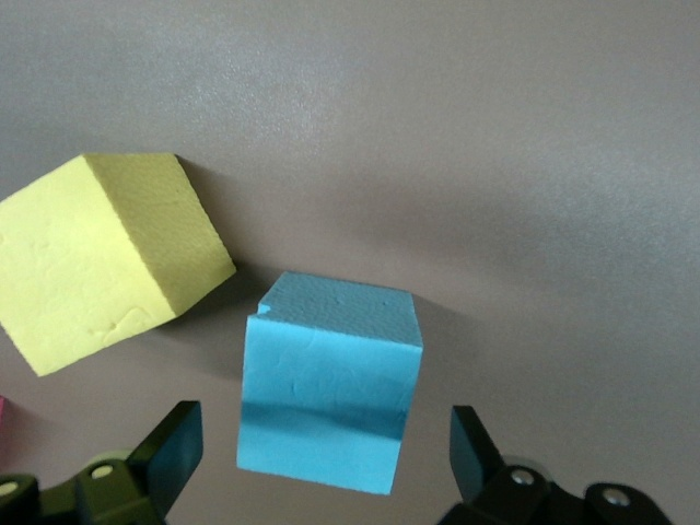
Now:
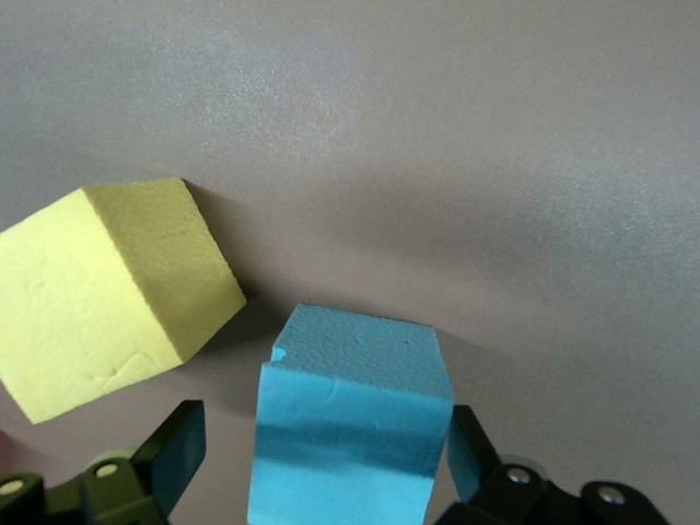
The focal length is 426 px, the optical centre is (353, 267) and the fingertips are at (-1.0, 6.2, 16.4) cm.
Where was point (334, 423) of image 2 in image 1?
[314, 370]
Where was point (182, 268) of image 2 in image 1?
[175, 234]
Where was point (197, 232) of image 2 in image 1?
[189, 203]
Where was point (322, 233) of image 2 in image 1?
[307, 206]
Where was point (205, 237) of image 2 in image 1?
[196, 209]
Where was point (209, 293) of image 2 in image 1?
[201, 259]
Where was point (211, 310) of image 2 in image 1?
[203, 273]
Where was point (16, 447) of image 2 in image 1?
[21, 413]
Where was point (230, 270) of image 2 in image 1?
[220, 240]
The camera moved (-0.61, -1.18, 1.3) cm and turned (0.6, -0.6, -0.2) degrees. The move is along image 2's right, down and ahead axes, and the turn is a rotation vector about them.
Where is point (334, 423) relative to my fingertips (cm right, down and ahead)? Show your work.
In image 1: (314, 370)
Lens distortion: small
With the camera's turn undone = (314, 370) rotated by (-0.6, 0.6, 0.2) degrees = (318, 375)
Disparity in y = 375 - 423 = -48 px
Pixels from centre = 375 - 267 = 108 px
Depth = (focal length * move down - pixels from centre * move ahead) / disparity = (426 * (-1.18) - 108 * 1.3) / (-48) = (-502.68 - 140.4) / (-48) = -643.08 / (-48) = 13.4 cm
Right of the camera = (x - centre x) * depth / focal length = (334 - 353) * 13.4 / 426 = -0.6 cm
Down from the camera = (y - centre y) * depth / focal length = (423 - 267) * 13.4 / 426 = 4.9 cm
Offset = (right, down, depth) - fingertips = (-0.6, 4.9, 13.4) - (-1.0, 6.2, 16.4) = (0.4, -1.3, -3.0) cm
Between the fingers? maybe
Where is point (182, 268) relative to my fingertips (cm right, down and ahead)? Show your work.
In image 1: (175, 234)
Lens distortion: small
With the camera's turn undone = (175, 234) rotated by (-0.6, 0.6, 0.2) degrees = (180, 238)
Disparity in y = 238 - 268 = -30 px
Pixels from centre = 238 - 267 = -29 px
Depth = (focal length * move down - pixels from centre * move ahead) / disparity = (426 * (-1.18) - (-29) * 1.3) / (-30) = (-502.68 - (-37.7)) / (-30) = -464.98 / (-30) = 15.5 cm
Right of the camera = (x - centre x) * depth / focal length = (182 - 353) * 15.5 / 426 = -6.2 cm
Down from the camera = (y - centre y) * depth / focal length = (268 - 267) * 15.5 / 426 = 0.0 cm
Offset = (right, down, depth) - fingertips = (-6.2, 0.0, 15.5) - (-1.0, 6.2, 16.4) = (-5.2, -6.2, -0.9) cm
Between the fingers? no
